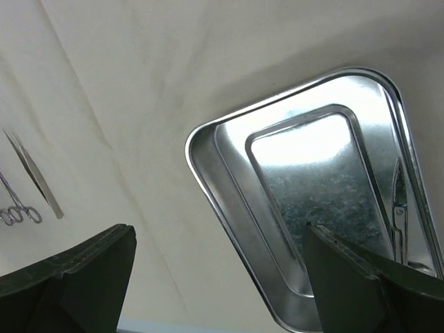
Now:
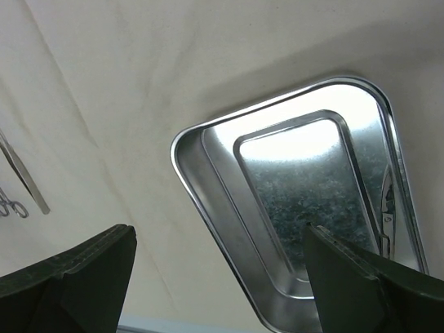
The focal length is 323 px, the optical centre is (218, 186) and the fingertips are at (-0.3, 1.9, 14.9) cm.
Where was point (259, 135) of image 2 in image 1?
[270, 131]
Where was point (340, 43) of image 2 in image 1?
[348, 37]
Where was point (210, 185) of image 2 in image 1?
[223, 183]
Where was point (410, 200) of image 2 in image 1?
[423, 190]
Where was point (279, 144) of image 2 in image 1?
[290, 140]
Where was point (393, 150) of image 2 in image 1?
[404, 140]
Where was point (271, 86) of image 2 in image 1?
[281, 83]
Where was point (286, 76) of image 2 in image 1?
[295, 72]
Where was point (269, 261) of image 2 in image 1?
[282, 260]
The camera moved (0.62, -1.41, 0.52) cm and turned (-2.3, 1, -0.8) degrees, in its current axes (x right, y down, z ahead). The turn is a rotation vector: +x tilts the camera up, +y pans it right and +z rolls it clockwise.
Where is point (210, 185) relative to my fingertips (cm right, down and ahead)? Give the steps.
Match in image 1: (223, 183)
Lens distortion: small
Corrected for the turn = (223, 183) rotated by (2.3, -1, 0.8) degrees = (217, 170)
Shift in y = 170 − 185 = -15 px
Pixels from centre = 170 − 186 = -16 px
Depth = (focal length × move down − pixels from centre × move ahead) ÷ shift = (323 × (-1.41) − (-16) × 0.52) ÷ (-15) = (-455.43 − (-8.32)) ÷ (-15) = -447.11 ÷ (-15) = 29.8 cm
Right of the camera = (x − centre x) × depth ÷ focal length = (210 − 218) × 29.8 ÷ 323 = -0.7 cm
Down from the camera = (y − centre y) × depth ÷ focal length = (185 − 186) × 29.8 ÷ 323 = -0.1 cm
Offset = (right, down, depth) − fingertips = (-0.7, -0.1, 29.8) − (-0.3, 1.9, 14.9) = (-0.4, -2.0, 14.9) cm
Between the fingers? no
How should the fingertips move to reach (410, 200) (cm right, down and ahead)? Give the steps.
Match in image 1: (423, 190)
Lens distortion: small
Corrected for the turn = (423, 190) rotated by (2.3, -1, 0.8) degrees = (415, 180)
Shift in y = 180 − 200 = -20 px
Pixels from centre = 180 − 186 = -6 px
Depth = (focal length × move down − pixels from centre × move ahead) ÷ shift = (323 × (-1.41) − (-6) × 0.52) ÷ (-20) = (-455.43 − (-3.12)) ÷ (-20) = -452.31 ÷ (-20) = 22.6 cm
Right of the camera ≈ 13.6 cm
Down from the camera ≈ 1.0 cm
Offset = (right, down, depth) − fingertips = (13.6, 1.0, 22.6) − (-0.3, 1.9, 14.9) = (13.9, -0.9, 7.7) cm
Between the fingers? no
